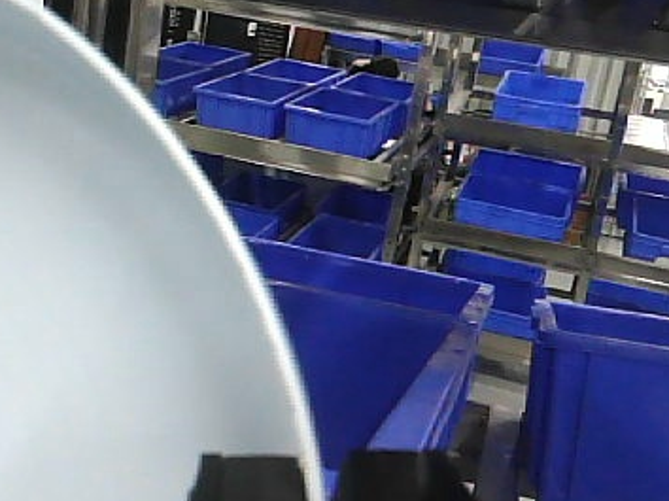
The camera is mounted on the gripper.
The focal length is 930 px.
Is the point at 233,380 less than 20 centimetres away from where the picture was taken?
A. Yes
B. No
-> A
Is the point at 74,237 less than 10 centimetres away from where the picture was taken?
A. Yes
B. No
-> B
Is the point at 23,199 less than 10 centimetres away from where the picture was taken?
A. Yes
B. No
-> B
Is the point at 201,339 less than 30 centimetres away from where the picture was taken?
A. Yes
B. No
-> A
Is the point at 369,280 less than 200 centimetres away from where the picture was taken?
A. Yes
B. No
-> A
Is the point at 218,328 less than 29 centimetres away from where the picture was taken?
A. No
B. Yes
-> B
